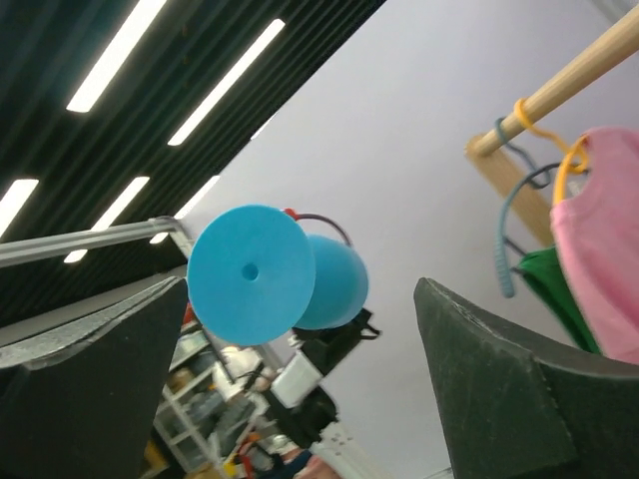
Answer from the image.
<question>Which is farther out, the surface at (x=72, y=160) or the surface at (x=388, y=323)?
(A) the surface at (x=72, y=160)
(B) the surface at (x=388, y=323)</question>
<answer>A</answer>
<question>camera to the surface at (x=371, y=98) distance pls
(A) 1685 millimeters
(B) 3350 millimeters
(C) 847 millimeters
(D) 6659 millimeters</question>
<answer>C</answer>
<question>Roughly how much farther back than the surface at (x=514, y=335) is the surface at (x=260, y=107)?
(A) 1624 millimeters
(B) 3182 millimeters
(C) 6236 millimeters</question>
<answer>B</answer>
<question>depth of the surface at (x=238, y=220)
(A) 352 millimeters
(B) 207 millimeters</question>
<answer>B</answer>
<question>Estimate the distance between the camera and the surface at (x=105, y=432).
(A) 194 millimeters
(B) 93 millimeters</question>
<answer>B</answer>
